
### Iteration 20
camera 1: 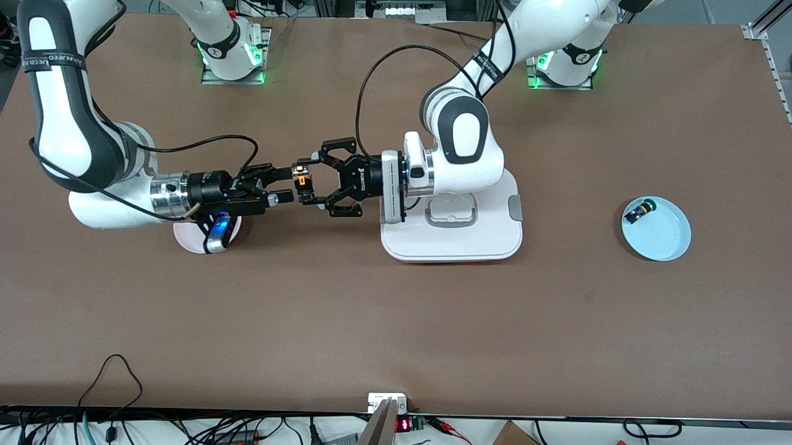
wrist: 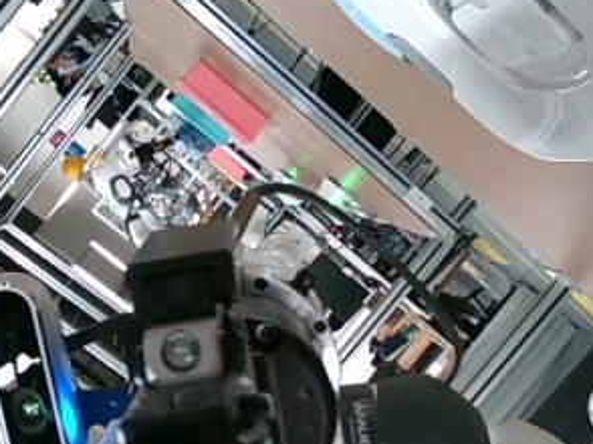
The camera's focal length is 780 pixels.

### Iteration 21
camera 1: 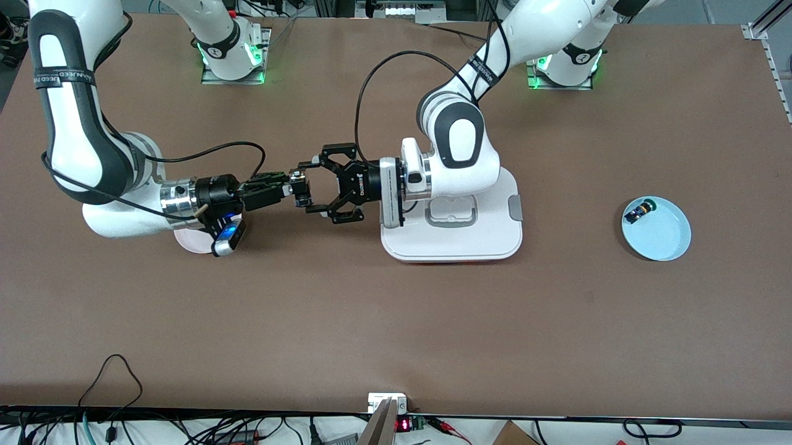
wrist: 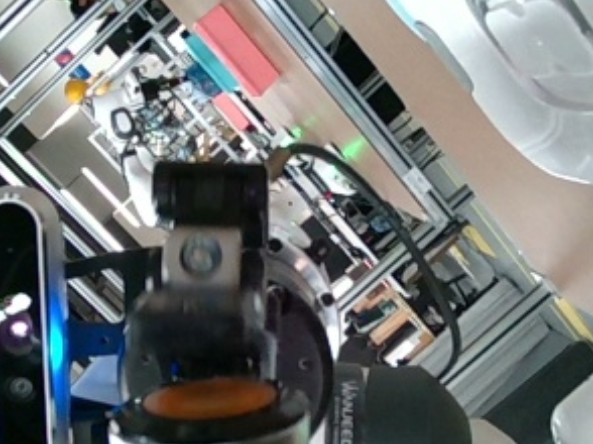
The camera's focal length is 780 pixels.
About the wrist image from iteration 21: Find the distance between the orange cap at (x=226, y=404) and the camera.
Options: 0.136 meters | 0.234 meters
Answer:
0.136 meters
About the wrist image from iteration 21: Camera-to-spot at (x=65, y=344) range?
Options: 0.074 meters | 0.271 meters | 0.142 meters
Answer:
0.271 meters
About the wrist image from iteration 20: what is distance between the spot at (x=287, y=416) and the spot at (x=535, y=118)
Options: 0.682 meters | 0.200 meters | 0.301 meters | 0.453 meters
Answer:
0.301 meters
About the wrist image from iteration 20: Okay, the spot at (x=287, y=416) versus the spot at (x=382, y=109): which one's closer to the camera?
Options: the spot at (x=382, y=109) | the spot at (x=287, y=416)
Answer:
the spot at (x=287, y=416)
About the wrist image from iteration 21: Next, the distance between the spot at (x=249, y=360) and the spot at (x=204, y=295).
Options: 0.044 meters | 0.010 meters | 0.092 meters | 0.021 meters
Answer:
0.021 meters
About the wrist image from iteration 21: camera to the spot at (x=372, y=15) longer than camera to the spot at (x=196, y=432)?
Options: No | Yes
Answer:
Yes
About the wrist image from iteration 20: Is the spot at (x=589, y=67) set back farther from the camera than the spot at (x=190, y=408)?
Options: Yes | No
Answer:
Yes
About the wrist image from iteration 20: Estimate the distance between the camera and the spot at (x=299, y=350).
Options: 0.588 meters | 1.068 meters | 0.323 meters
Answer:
0.323 meters
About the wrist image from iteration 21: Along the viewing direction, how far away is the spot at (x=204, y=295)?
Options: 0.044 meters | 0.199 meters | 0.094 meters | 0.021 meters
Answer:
0.199 meters
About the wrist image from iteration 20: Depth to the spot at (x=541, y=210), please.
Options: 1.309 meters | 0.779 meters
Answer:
1.309 meters
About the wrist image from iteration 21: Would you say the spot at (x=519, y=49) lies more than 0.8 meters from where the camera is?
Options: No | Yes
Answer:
No
